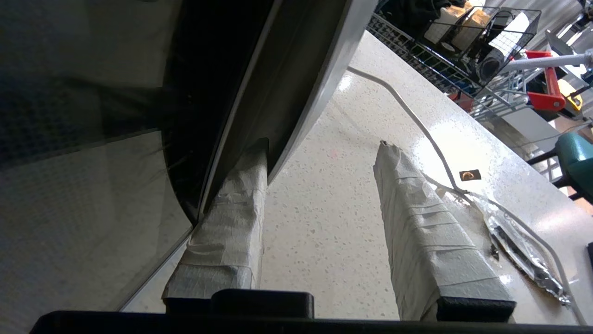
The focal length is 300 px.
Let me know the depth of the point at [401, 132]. 0.457m.
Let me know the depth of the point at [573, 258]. 0.488m.
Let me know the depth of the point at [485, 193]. 0.471m.
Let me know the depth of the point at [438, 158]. 0.462m.
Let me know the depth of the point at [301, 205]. 0.305m.
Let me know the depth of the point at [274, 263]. 0.260m.
